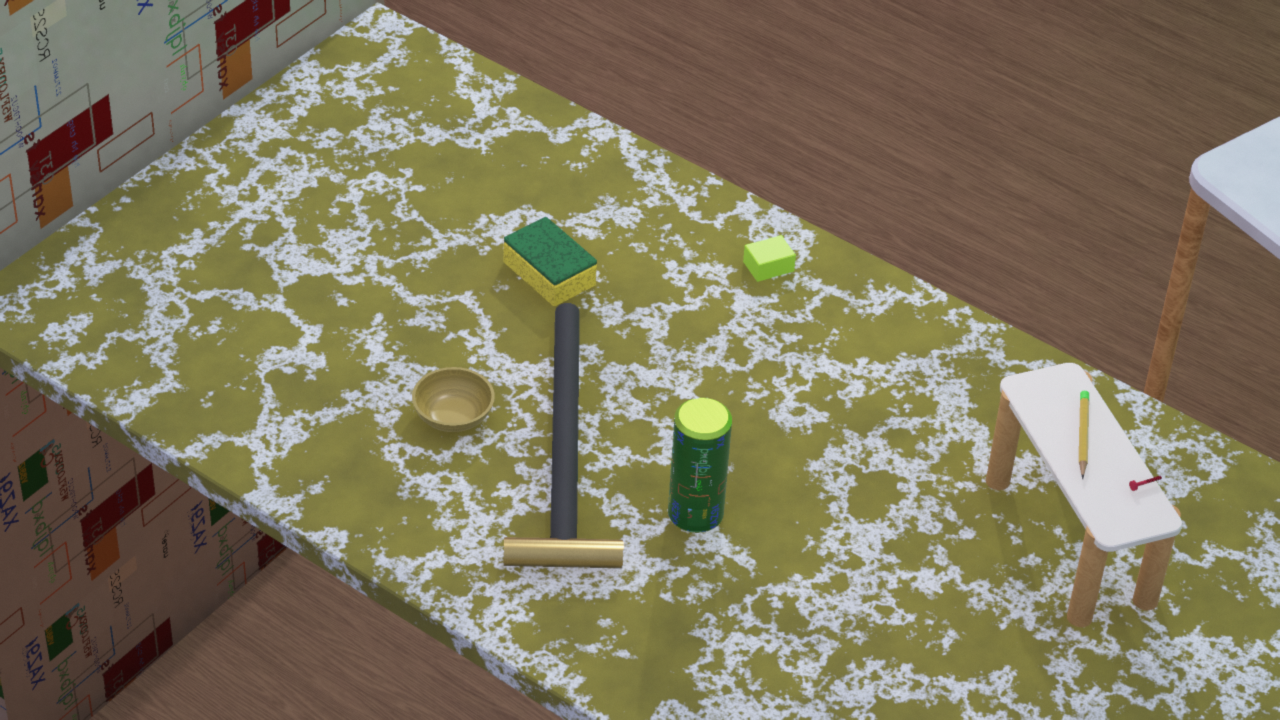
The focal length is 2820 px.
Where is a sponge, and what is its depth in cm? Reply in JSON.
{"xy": [550, 261], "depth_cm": 286.0}
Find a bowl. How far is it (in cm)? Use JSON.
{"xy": [453, 399], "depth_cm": 275.7}
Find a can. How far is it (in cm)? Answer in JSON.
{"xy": [699, 465], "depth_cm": 258.0}
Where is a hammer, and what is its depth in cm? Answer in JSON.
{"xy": [564, 470], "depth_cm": 266.5}
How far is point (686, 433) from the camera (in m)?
2.559
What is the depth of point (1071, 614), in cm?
258.0
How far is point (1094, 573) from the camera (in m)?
2.532
